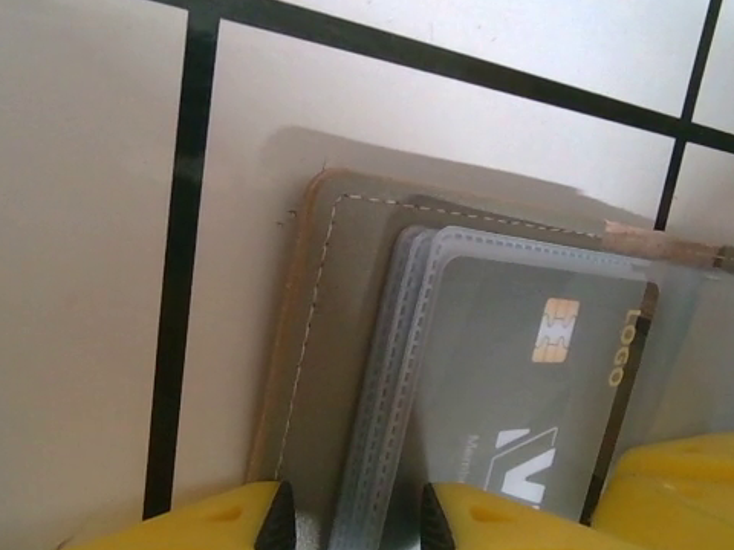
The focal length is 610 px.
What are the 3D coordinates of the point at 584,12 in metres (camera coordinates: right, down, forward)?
(0.037, -0.045, 0.105)

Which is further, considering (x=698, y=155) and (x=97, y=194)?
(x=698, y=155)

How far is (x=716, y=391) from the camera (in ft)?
0.445

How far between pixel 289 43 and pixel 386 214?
26 millimetres

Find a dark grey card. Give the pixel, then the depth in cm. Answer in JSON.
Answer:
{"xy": [535, 378], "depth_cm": 10.2}

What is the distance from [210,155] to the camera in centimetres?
7.8

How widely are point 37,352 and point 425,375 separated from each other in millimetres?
52

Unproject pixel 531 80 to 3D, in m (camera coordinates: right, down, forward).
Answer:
(0.027, -0.032, 0.102)

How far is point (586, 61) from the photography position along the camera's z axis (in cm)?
10.7

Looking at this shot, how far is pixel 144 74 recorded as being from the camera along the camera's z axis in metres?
0.072

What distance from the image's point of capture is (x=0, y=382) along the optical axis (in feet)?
0.232

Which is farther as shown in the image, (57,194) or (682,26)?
(682,26)

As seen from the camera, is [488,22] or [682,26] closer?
[488,22]

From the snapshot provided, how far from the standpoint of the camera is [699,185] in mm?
133

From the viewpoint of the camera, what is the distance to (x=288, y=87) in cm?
8.1

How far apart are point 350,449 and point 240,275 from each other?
31 millimetres

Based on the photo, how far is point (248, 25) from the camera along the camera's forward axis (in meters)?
0.077

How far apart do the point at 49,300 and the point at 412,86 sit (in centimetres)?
5.8
